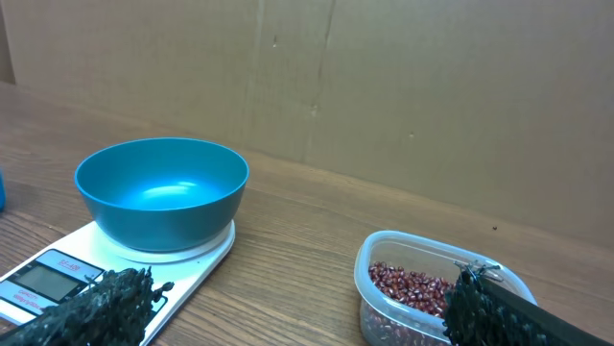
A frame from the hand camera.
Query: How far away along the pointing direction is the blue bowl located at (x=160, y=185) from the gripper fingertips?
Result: 279 mm
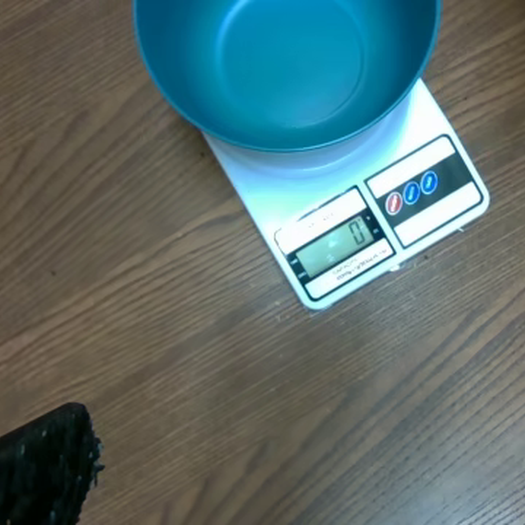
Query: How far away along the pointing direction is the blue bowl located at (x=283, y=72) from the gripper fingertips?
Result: 275 mm
